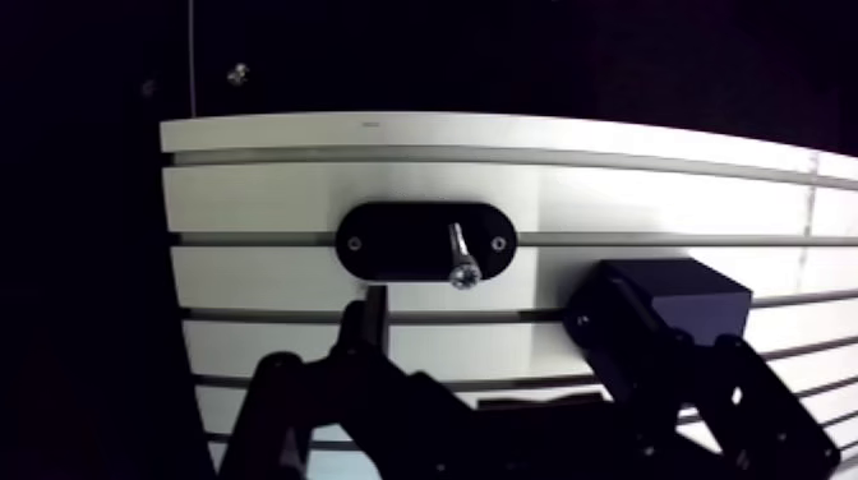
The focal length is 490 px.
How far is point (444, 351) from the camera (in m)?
0.307
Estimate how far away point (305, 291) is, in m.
0.294
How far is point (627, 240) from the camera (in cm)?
30.0
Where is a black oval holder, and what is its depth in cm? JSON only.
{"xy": [395, 247], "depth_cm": 27.6}
